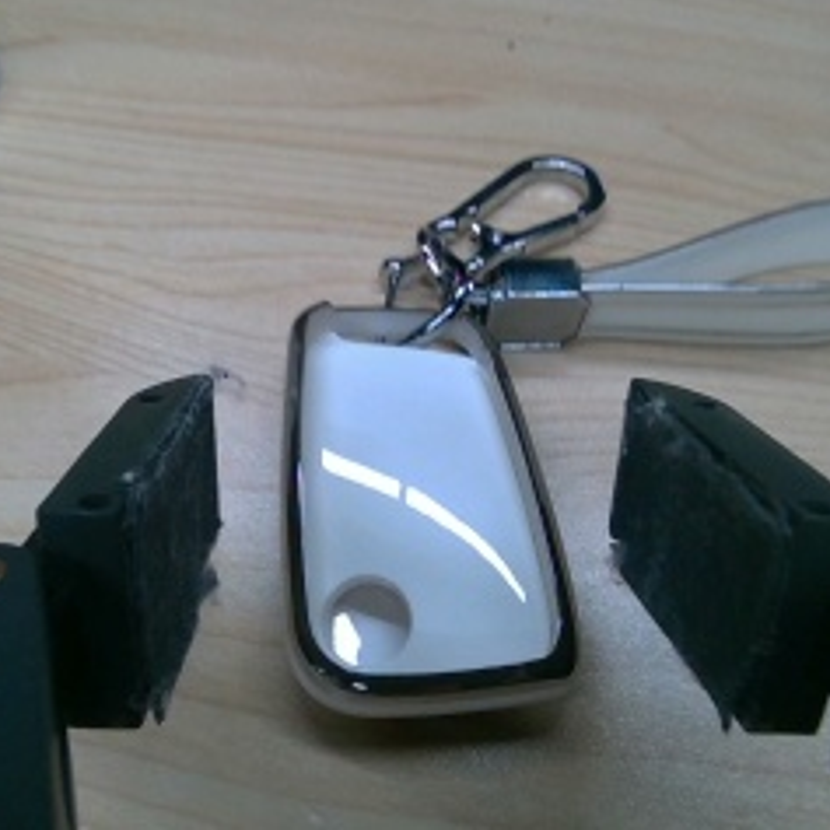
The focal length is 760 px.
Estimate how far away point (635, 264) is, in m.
0.14
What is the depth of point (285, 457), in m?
0.12
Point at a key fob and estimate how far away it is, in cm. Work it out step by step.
Location: (432, 600)
Edge pixels: (286, 516), (544, 498)
Size in the image = √((544 - 286)² + (516 - 498)²) = 259 px
True size ≈ 3.9 cm
Depth = focal length · true size / size in the image = 760 · 3.9 / 259 = 11.4 cm
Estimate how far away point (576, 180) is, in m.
0.17
